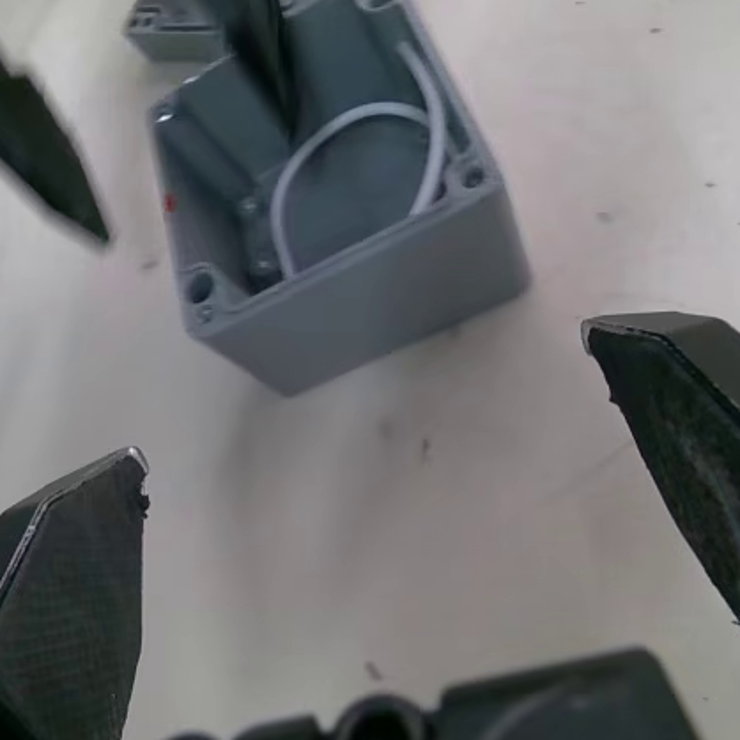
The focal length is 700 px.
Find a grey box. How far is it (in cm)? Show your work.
Location: (374, 277)
Edges: (176, 270), (470, 117)
Size in the image = √((470 - 176)² + (270 - 117)²) = 331 px
True size ≈ 7.0 cm
Depth = focal length × true size / size in the image = 700 × 7.0 / 331 = 14.8 cm
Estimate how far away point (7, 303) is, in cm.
22.6
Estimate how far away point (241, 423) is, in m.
0.181
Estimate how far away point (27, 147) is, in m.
0.177
